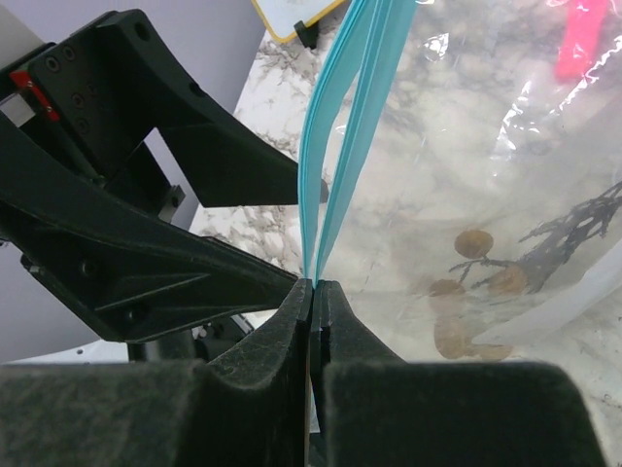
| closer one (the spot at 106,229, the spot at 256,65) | The spot at 106,229 |
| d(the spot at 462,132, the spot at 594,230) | 5.7 inches |
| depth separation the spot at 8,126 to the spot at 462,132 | 9.7 inches |
